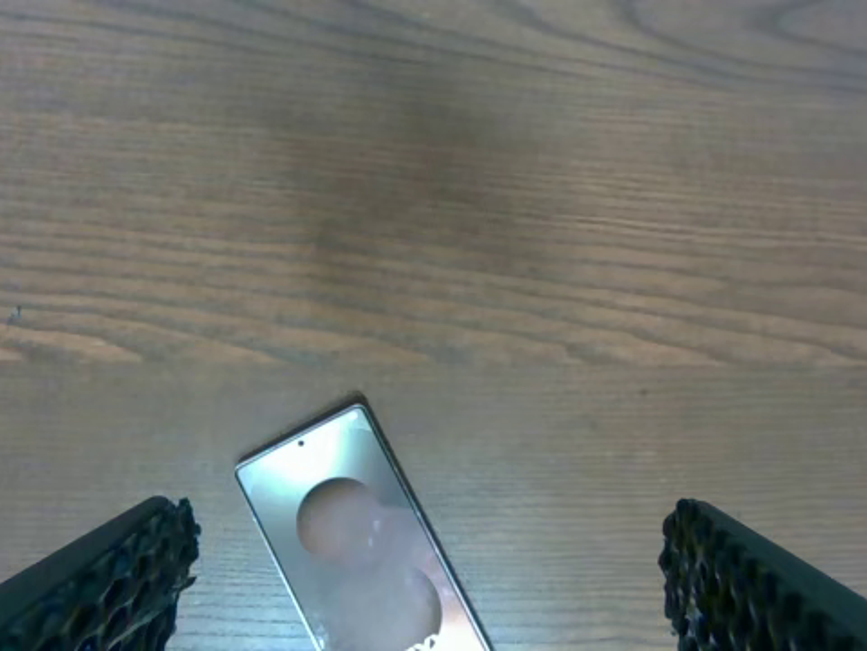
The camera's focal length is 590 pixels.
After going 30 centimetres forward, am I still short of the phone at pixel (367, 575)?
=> no
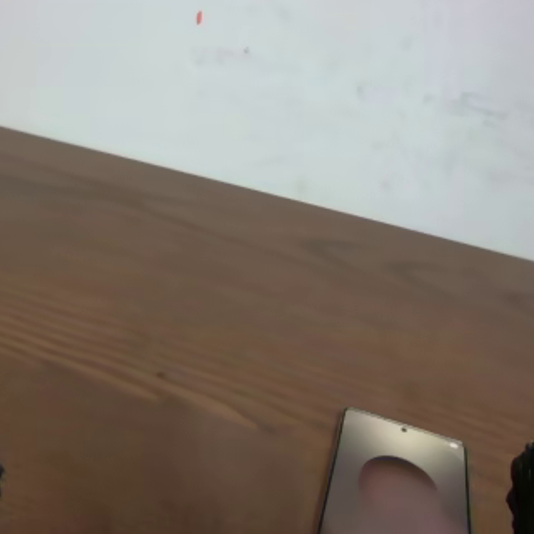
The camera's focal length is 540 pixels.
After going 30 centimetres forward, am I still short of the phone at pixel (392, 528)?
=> no
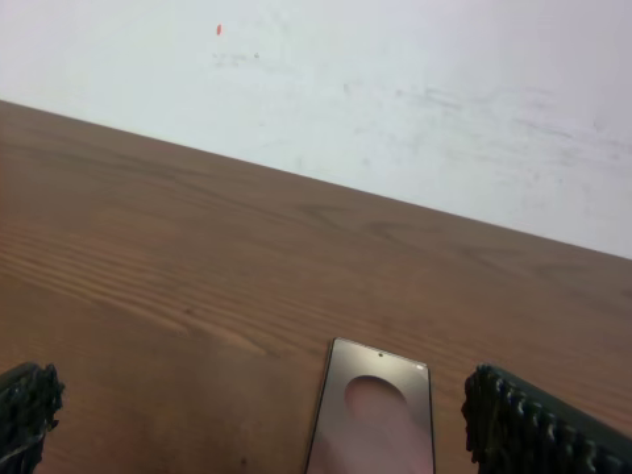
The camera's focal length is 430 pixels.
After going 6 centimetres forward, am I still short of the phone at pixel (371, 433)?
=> yes
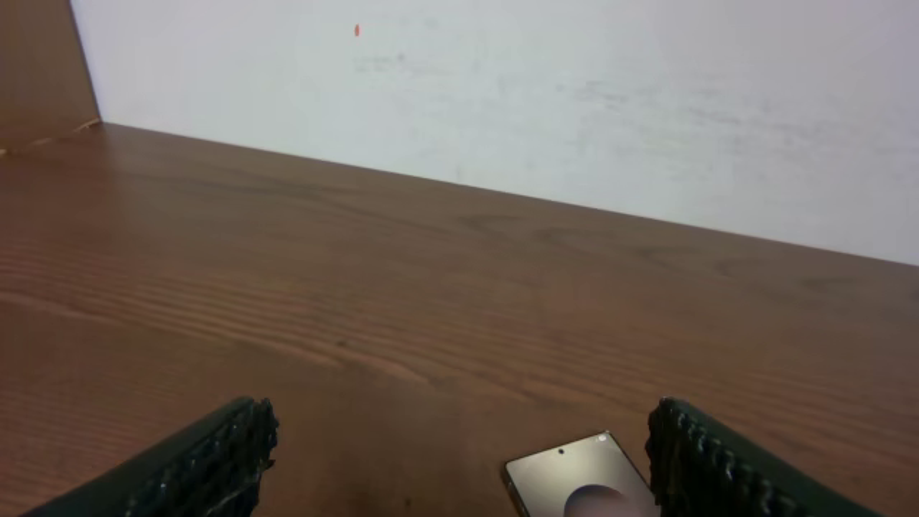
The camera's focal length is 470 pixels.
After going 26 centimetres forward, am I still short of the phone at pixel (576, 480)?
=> no
